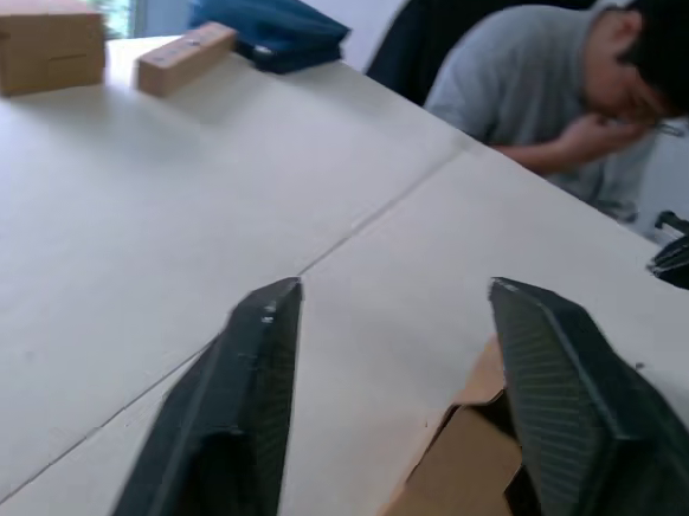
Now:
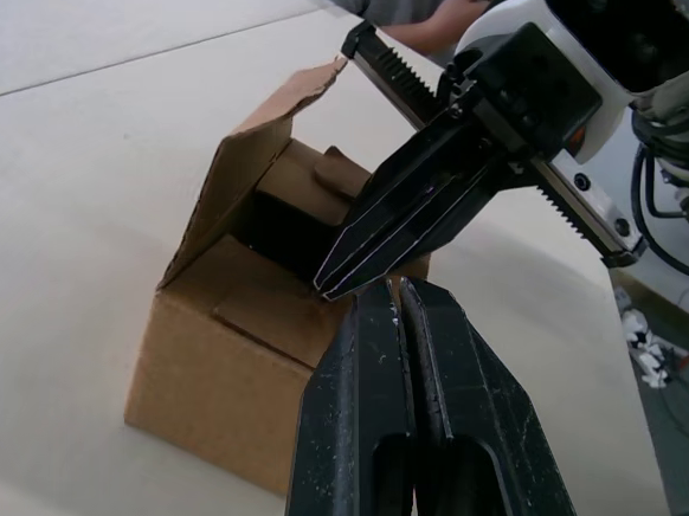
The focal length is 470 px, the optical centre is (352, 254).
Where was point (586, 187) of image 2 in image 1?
out of view
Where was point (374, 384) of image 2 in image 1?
on the gripper
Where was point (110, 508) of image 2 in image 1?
out of view
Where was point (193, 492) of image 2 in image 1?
out of view
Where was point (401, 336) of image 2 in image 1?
on the gripper
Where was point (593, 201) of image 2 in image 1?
out of view
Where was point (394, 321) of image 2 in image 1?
on the gripper
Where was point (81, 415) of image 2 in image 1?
out of view
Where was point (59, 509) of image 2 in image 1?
out of view
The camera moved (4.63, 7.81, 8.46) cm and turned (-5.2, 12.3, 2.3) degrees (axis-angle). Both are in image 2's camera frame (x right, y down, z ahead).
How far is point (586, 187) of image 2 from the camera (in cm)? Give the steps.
Same point in image 1: out of view, so can't triangulate
Depth: about 14.5 cm
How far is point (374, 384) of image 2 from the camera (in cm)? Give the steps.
Same point in image 1: it moves with the camera, so can't triangulate
Depth: about 6.2 cm
